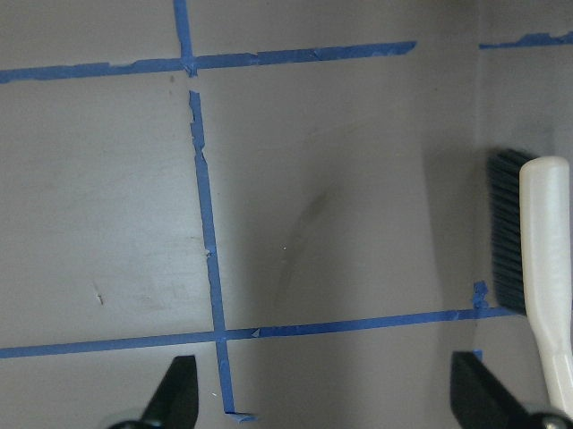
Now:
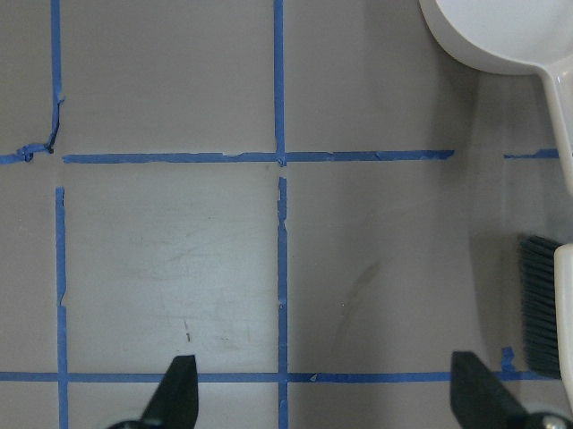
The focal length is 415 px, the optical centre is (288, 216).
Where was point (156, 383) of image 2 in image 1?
[70, 354]
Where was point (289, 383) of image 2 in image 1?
[228, 342]
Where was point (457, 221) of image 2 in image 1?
[420, 135]
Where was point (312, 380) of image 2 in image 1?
[255, 336]
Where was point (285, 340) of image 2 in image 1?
[218, 294]
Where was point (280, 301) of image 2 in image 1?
[208, 249]
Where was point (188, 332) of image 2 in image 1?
[99, 293]
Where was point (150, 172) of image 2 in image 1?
[17, 96]
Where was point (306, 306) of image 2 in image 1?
[240, 252]
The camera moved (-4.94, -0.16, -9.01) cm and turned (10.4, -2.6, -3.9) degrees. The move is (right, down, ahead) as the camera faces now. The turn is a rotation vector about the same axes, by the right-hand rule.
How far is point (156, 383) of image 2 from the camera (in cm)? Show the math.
In image 1: (70, 354)
Lens distortion: small
Corrected for the turn = (70, 354) rotated by (-10.4, 2.6, 3.9) degrees = (66, 423)
Parallax in x = 66 - 156 = -90 px
Pixels from centre = 66 - 288 = -222 px
Depth = (focal length · move right - pixels from centre · move ahead) / parallax = (415 · (-4.94) - (-222) · (-9.01)) / (-90) = (-2050.1 - 2000.22) / (-90) = -4050.32 / (-90) = 45.0 cm
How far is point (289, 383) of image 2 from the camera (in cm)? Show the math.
In image 1: (228, 342)
Lens distortion: small
Corrected for the turn = (228, 342) rotated by (-10.4, 2.6, 3.9) degrees = (232, 425)
Parallax in x = 232 - 289 = -57 px
Pixels from centre = 232 - 288 = -56 px
Depth = (focal length · move right - pixels from centre · move ahead) / parallax = (415 · (-4.94) - (-56) · (-9.01)) / (-57) = (-2050.1 - 504.56) / (-57) = -2554.66 / (-57) = 44.8 cm
